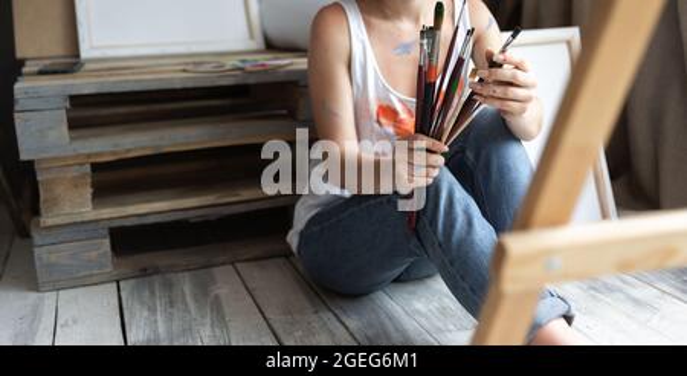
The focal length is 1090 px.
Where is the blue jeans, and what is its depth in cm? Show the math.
Pixel: (441, 226)
Edges: (307, 272), (527, 187)
Size in the image = √((527 - 307)² + (272 - 187)²) = 236 px
True size ≈ 55.0 cm
Depth = focal length × true size / size in the image = 1090 × 55.0 / 236 = 254.0 cm
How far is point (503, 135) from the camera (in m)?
2.538
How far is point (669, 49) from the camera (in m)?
3.169
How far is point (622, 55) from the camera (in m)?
1.655
